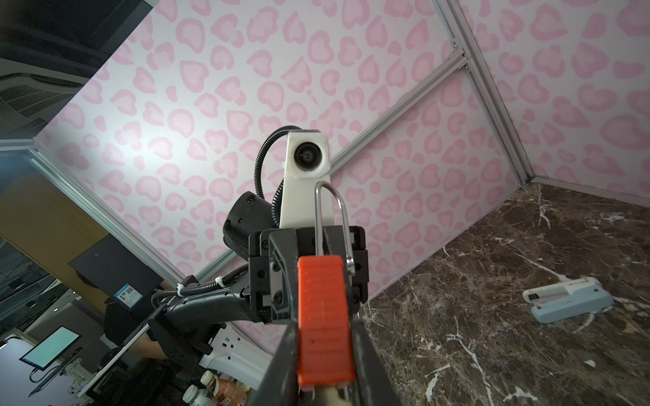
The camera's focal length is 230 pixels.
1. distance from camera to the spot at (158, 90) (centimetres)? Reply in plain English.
It's 59.1 cm away.
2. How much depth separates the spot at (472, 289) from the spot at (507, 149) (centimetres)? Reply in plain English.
About 13.4 cm.
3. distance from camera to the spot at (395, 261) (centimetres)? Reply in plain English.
The spot at (395, 261) sits about 77.5 cm away.
